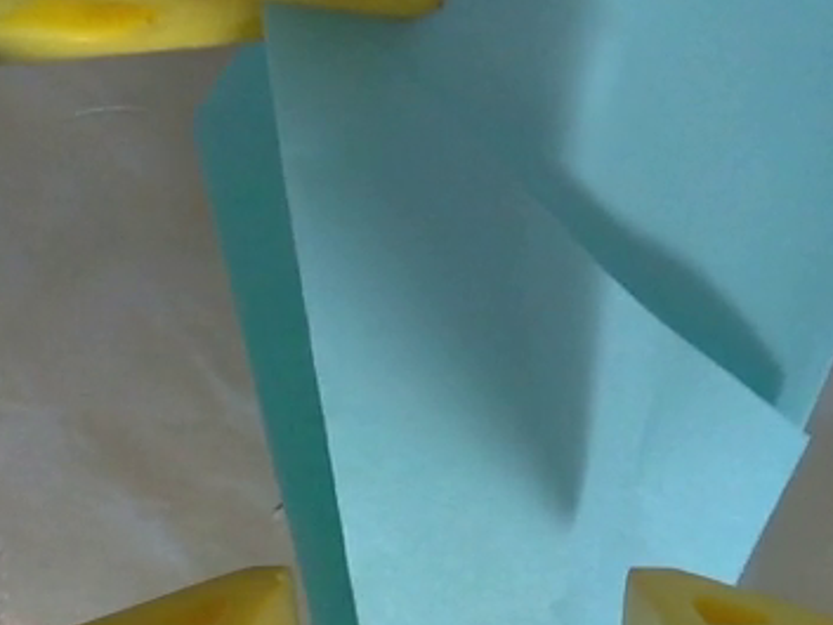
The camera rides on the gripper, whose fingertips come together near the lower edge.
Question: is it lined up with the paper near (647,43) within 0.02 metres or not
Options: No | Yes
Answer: No

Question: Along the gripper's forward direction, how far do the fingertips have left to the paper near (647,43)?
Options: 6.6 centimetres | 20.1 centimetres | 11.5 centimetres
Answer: 6.6 centimetres

